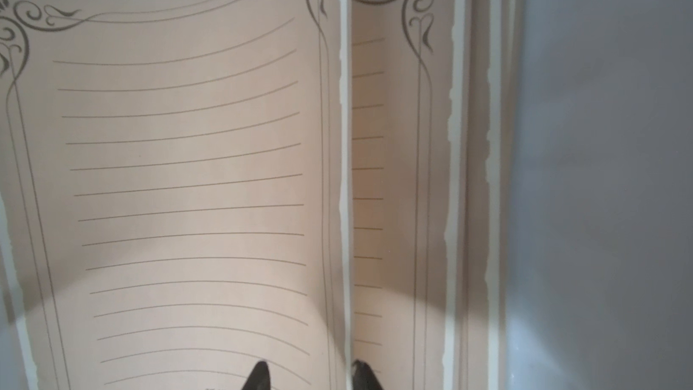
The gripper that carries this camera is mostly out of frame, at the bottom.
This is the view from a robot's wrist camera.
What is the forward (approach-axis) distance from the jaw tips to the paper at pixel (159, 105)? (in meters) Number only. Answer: 0.073
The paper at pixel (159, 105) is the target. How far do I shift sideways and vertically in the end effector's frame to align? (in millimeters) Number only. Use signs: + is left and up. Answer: [70, 70]
